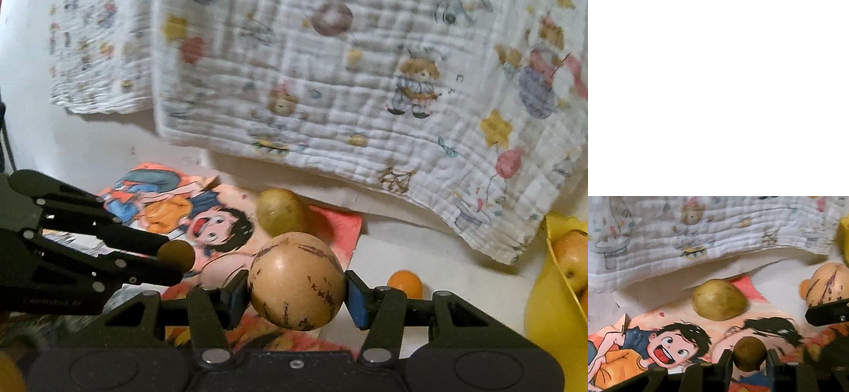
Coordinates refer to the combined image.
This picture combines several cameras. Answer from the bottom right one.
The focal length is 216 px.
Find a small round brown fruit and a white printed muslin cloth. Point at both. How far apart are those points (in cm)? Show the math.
Small round brown fruit: at (749, 353), depth ≈ 15.5 cm
White printed muslin cloth: at (694, 196), depth ≈ 21.8 cm
Gap across the image ≈ 16.8 cm
Depth gap = 21.8 - 15.5 = 6.3 cm
Distance = √(gap across the image² + depth gap²) = √(16.8² + 6.3²) = 17.9 cm
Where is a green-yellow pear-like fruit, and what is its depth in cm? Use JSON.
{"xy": [719, 299], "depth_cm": 26.6}
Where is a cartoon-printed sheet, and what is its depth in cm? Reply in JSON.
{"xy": [636, 357], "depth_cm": 22.6}
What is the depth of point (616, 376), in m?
0.199
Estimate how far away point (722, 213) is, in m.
0.250
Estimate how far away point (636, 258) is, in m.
0.180
